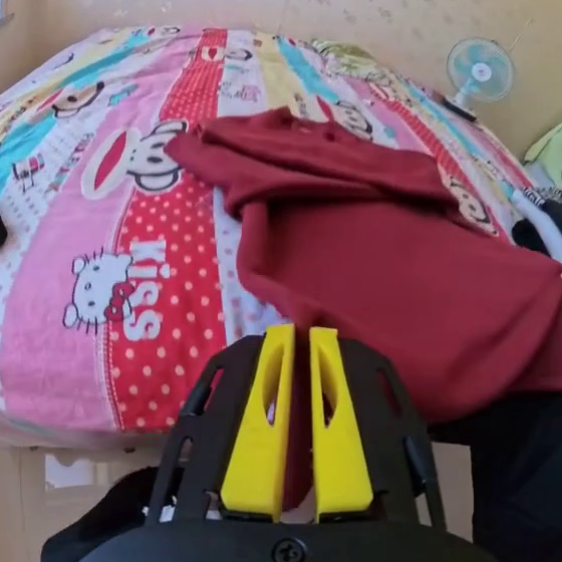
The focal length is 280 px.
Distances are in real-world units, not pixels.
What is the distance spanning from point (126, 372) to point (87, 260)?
0.134 meters

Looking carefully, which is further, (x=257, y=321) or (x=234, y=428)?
(x=257, y=321)

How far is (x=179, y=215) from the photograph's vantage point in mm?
335

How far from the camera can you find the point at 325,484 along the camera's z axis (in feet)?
0.186

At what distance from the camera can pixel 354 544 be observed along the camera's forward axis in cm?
3.8

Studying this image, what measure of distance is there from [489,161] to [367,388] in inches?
51.11

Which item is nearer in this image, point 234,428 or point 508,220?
point 234,428

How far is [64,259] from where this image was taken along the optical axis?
0.264 m

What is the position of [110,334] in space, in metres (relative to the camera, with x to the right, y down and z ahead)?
(-0.159, 0.044, 0.234)

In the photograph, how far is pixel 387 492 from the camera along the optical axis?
5.3 cm

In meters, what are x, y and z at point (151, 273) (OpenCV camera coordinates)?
(-0.132, -0.011, 0.274)

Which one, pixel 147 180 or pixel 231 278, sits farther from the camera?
pixel 147 180

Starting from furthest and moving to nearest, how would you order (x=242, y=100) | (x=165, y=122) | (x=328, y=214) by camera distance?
(x=242, y=100), (x=165, y=122), (x=328, y=214)

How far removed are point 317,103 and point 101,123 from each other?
0.525 m

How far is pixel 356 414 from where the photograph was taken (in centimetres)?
7.5

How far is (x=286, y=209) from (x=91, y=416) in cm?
32.6

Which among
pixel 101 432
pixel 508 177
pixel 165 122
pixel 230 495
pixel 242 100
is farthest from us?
pixel 508 177

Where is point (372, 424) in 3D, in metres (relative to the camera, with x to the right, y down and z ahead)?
(0.027, 0.041, 0.072)

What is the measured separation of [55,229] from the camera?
0.290 metres

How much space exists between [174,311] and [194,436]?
0.203m

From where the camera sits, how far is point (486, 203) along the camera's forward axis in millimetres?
656

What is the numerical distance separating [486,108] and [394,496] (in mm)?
2281

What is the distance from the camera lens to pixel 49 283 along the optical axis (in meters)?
0.243
